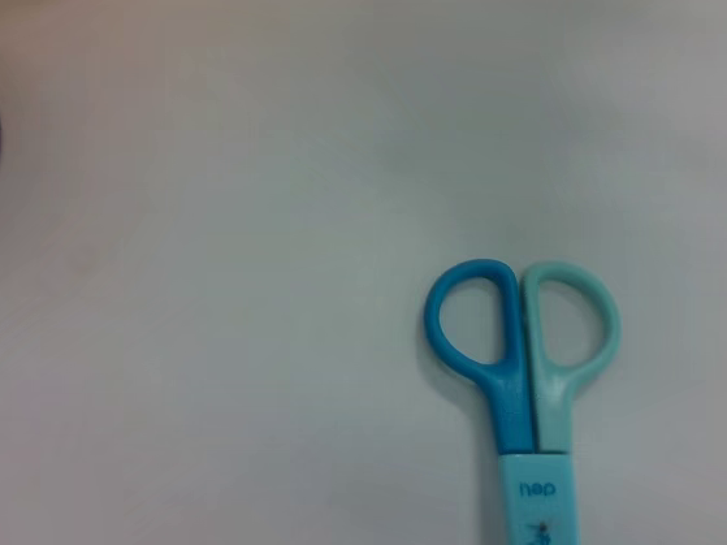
Query: What's the range from the camera to the spot at pixel (53, 285)? Use a full sentence.
Result: The camera depth at the spot at pixel (53, 285) is 21.4 cm.
Query: Could you estimate how far the blue scissors at (523, 354) is from the camera? Use a full sentence.
Result: Along the camera's viewing axis, the blue scissors at (523, 354) are 21.1 cm out.
Query: How far away does the spot at pixel (441, 397) sit from the point where this was shot? Use a full sentence.
Result: The distance from the camera to the spot at pixel (441, 397) comes out to 21.0 cm.
Query: i need the depth for the spot at pixel (132, 138)
Use a full sentence.
Result: The estimated depth of the spot at pixel (132, 138) from the camera is 22.7 cm.
